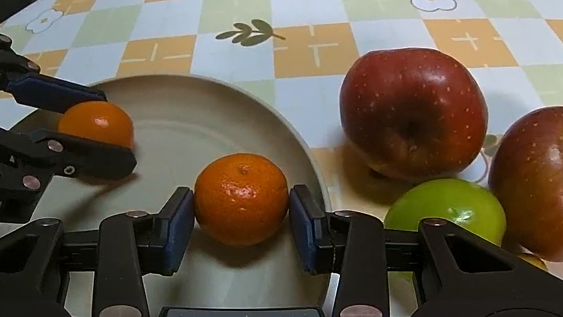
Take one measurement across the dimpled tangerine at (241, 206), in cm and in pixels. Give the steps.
Actual size ≈ 3.4 cm
Opposite edges: (241, 153), (241, 246)
Apparent size = 246 - 153 = 93 px
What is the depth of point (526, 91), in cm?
21.1
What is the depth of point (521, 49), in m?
0.237
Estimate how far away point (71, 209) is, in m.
0.199
